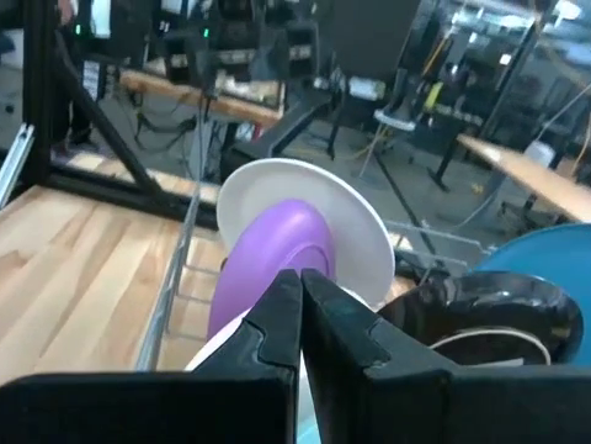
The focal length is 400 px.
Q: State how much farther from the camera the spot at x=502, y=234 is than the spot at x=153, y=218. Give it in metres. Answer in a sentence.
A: From the viewpoint, the spot at x=502, y=234 is farther than the spot at x=153, y=218 by approximately 3.1 metres.
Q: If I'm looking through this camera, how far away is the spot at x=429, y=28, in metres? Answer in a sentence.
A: The range from the camera to the spot at x=429, y=28 is 4.1 metres.
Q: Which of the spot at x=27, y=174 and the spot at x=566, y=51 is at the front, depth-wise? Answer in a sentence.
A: From the camera's viewpoint, the closer of the spot at x=27, y=174 and the spot at x=566, y=51 is the spot at x=27, y=174.
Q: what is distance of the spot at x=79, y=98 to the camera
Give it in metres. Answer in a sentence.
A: The spot at x=79, y=98 appears at a camera distance of 0.6 metres.
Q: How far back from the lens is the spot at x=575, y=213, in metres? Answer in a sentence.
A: The spot at x=575, y=213 is at a depth of 2.4 metres.
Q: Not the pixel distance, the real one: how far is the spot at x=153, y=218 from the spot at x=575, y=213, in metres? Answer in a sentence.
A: From the spot at x=153, y=218 to the spot at x=575, y=213 it is 2.5 metres.
